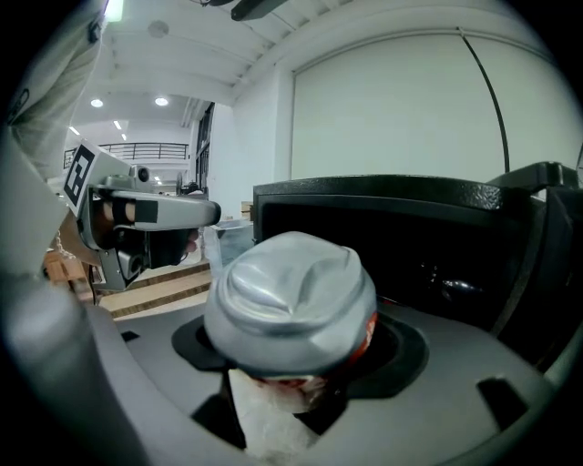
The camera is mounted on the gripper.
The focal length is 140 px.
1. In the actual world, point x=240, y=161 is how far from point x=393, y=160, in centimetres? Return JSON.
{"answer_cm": 167.4}
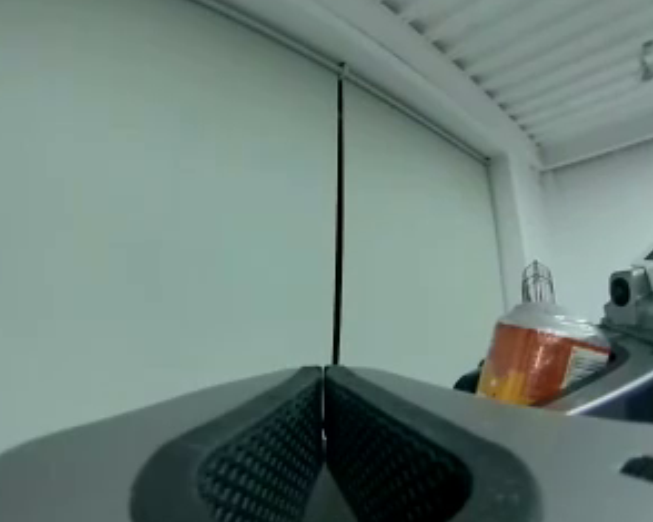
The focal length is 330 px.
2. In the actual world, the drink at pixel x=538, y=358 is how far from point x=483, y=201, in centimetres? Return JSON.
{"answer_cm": 273.4}
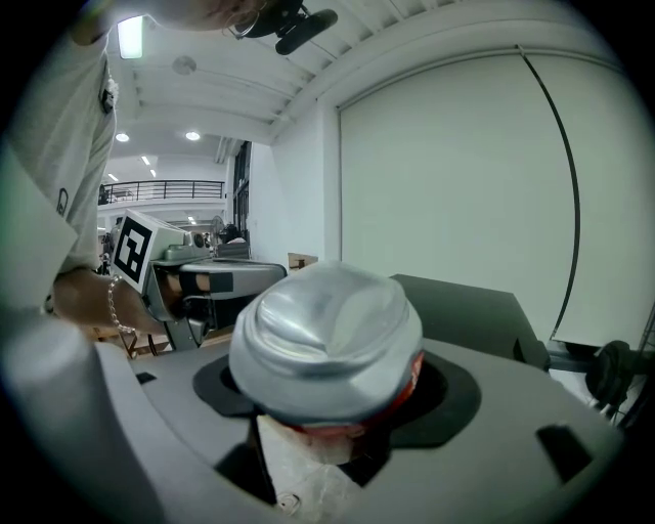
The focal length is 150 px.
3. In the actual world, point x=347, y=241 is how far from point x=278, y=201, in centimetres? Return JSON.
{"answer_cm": 113.4}
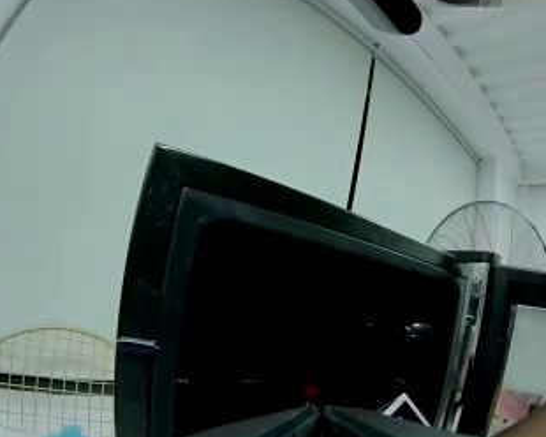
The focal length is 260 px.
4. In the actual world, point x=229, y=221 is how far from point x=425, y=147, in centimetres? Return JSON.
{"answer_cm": 215.8}
